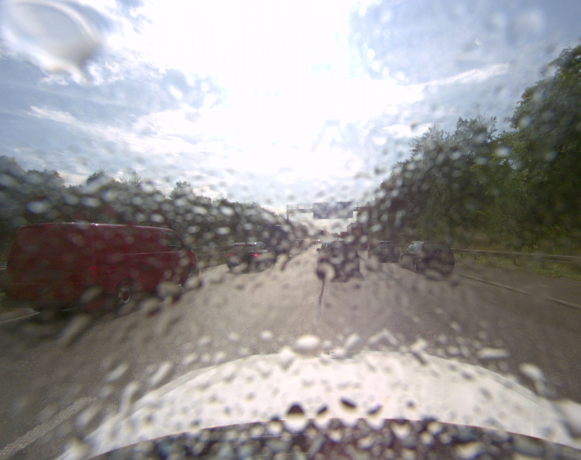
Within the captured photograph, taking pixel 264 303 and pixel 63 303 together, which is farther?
pixel 264 303

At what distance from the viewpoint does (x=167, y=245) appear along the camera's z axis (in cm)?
875

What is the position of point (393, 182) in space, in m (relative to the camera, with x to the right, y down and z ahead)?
(20.90, -9.32, 57.57)

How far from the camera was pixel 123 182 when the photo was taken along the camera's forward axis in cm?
8279

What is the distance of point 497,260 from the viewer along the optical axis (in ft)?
50.0

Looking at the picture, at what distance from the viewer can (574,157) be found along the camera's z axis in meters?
13.5

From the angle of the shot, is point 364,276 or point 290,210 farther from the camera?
point 290,210

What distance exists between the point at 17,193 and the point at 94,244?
6801 centimetres

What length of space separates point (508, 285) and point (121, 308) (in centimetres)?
1046

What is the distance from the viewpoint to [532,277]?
31.9 feet

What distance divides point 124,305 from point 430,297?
7.11 meters

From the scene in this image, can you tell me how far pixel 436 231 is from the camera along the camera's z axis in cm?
3608

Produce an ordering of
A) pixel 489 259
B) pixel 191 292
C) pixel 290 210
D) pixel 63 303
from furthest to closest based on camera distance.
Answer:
pixel 290 210 > pixel 489 259 > pixel 191 292 > pixel 63 303

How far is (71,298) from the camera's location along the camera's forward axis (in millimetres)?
6330

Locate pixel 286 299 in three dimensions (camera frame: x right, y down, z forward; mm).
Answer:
(-48, 1736, 7547)

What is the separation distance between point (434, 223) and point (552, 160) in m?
24.7

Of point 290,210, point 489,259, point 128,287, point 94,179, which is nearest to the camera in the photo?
point 128,287

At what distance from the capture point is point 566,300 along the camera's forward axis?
6.13 metres

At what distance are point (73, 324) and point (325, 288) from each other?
5859 millimetres

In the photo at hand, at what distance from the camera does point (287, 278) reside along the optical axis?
1188cm

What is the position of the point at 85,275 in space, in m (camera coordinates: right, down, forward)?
(-3.87, 0.87, 6.36)

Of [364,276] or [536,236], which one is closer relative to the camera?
[364,276]

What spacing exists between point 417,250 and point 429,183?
31997 mm
